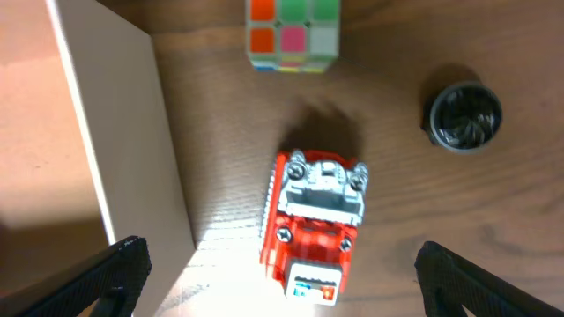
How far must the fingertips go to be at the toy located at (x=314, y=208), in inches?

Around 3.4 inches.

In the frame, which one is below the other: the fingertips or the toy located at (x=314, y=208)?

The fingertips.

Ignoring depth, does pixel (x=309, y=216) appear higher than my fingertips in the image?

Yes.

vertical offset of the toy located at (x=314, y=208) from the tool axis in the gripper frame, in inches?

Down by 1.2 inches.

